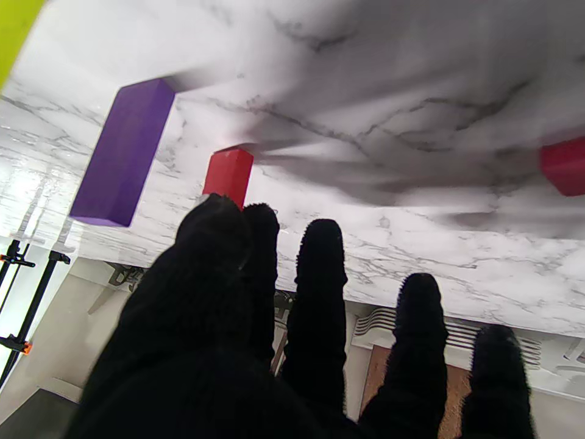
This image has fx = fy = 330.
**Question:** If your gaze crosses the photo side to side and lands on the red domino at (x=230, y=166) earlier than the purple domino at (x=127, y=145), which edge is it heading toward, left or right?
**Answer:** left

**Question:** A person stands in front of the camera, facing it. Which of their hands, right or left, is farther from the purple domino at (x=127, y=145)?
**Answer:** left

